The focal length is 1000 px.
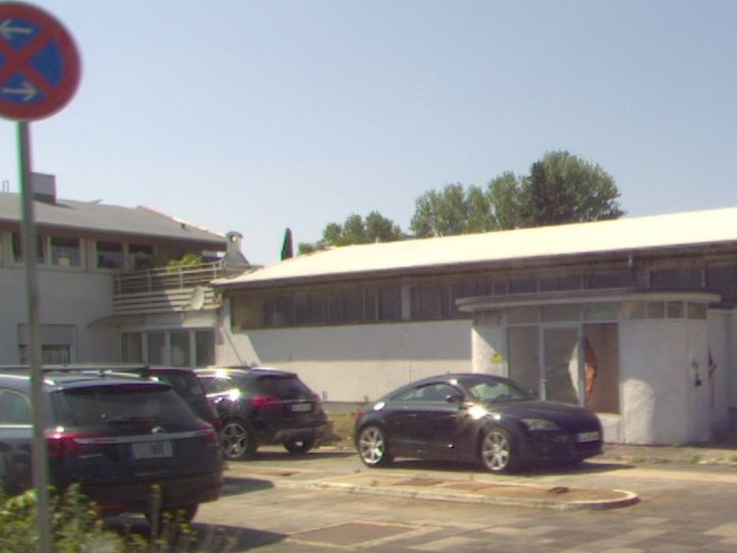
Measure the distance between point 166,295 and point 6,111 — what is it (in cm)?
2553

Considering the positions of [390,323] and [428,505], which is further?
[390,323]

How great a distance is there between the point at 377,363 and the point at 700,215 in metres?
8.55

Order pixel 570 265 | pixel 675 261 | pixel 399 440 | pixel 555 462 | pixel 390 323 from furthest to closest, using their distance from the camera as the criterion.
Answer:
pixel 390 323 → pixel 570 265 → pixel 675 261 → pixel 399 440 → pixel 555 462

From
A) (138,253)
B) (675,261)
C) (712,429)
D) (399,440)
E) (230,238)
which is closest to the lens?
(399,440)

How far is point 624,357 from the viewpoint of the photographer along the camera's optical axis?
1607cm

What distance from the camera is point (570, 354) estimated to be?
19252mm

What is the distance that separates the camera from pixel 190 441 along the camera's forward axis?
9223 millimetres

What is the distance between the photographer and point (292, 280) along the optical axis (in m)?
26.6

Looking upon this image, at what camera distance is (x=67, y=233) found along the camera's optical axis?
101 feet

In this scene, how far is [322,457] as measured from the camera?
17.2m

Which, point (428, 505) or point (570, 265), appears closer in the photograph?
point (428, 505)

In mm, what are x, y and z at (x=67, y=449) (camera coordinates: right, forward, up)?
(-2332, 8658, -1349)

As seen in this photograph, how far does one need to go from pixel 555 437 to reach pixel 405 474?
2.21 metres

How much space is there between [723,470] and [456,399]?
3.85 metres

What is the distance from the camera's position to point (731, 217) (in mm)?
21661

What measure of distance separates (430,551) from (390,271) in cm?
1644

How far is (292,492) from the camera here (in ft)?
41.5

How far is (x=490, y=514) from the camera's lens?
10.00 metres

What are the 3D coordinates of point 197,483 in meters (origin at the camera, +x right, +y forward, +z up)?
(-1.45, 9.15, -1.73)

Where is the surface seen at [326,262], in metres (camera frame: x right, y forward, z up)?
(-1.06, 29.20, 0.34)

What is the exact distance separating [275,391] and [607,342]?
692cm
